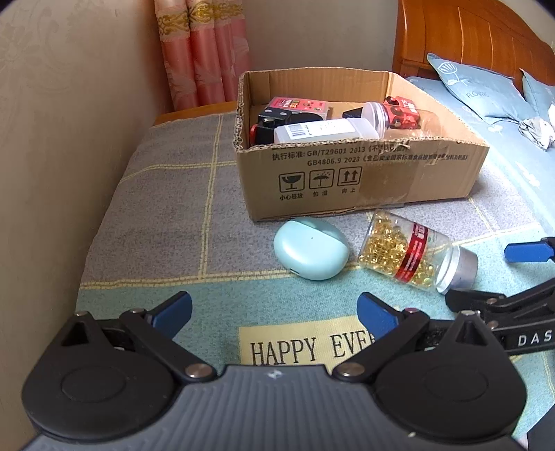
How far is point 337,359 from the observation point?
6.10 inches

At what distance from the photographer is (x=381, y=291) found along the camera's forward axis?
18.4cm

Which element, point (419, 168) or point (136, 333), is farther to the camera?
point (419, 168)

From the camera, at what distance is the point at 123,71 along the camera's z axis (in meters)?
0.321

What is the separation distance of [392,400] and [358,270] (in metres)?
0.157

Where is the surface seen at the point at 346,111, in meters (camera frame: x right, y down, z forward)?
(0.111, -0.187, 0.356)

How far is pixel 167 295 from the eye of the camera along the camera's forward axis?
0.627 ft

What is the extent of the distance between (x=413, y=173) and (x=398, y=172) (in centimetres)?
1.7

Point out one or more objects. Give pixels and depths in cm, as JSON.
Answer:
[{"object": "white bottle", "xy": [322, 130], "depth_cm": 19.2}, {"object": "cardboard box", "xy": [364, 173], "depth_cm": 20.0}, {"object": "silver cap", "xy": [462, 269], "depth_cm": 14.6}, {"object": "pale green oval case", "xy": [311, 248], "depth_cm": 18.8}]

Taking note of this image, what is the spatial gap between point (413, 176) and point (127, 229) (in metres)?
0.280

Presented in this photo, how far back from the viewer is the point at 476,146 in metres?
0.181

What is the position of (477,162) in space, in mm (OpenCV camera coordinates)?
(207, -71, 196)

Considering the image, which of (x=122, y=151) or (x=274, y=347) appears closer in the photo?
(x=274, y=347)

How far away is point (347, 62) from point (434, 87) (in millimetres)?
446

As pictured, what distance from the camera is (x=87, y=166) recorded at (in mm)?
254

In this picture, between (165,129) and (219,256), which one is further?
(165,129)

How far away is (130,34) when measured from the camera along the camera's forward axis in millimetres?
316

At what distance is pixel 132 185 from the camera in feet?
0.901
